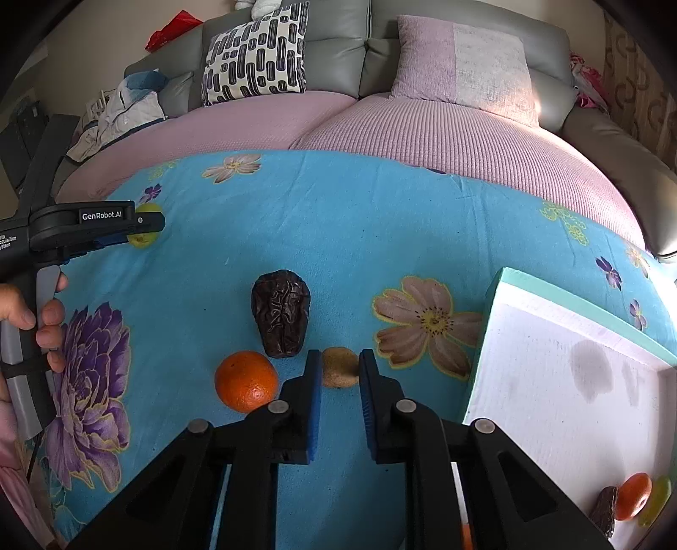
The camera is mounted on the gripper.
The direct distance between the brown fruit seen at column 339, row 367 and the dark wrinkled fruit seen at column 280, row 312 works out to 1.9 inches.
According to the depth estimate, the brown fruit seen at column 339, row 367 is 5.0 inches from the camera.
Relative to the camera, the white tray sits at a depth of 4.7 inches.
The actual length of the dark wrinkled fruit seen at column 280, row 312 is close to 2.1 inches.
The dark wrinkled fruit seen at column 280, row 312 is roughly 1.3 inches across.
